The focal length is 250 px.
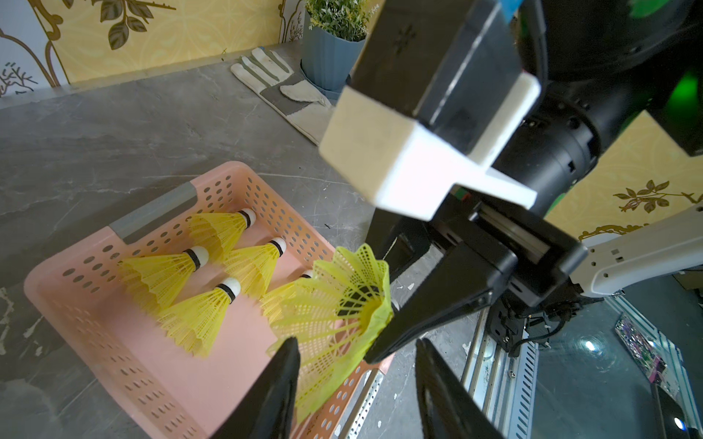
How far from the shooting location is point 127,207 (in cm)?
31.3

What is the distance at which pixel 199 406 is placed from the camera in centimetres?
25.3

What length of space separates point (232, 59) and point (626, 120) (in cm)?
62.5

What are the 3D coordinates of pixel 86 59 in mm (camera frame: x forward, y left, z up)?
(366, 399, 215)

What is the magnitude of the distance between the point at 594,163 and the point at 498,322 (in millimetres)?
420

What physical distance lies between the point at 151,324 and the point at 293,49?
634 mm

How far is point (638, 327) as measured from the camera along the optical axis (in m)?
0.651

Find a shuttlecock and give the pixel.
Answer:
(334, 304)

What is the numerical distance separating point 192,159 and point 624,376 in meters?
0.958

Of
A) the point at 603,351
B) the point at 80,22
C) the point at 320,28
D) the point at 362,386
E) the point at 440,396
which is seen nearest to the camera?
the point at 440,396

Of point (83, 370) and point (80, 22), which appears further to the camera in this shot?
point (80, 22)

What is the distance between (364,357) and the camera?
0.121m

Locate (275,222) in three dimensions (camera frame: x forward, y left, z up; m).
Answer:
(0.344, 0.109, -0.013)

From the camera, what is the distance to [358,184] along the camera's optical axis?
0.065 metres

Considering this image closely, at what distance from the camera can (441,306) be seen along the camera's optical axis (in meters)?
0.104

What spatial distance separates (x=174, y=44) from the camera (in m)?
0.453

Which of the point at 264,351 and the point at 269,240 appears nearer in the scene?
the point at 264,351

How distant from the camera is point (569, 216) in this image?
0.646 meters
